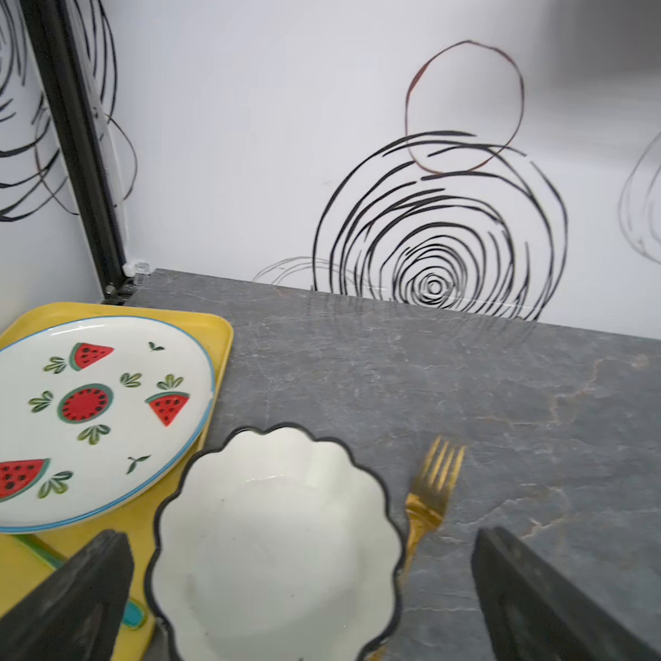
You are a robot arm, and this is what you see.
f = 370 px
In image terms, is the scalloped bowl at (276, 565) left of the end effector?
=> yes
please estimate depth for the scalloped bowl
Answer in centimeters. A rough figure will do.
=> 23
Sideways distance, fingertips to the gold fork at (437, 478), in centimeters? A rough figure will do. Count right as positive.
=> 11
The gold fork at (437, 478) — how far ahead of the fingertips along the approach axis, in centimeters? A rough figure will do.
=> 15
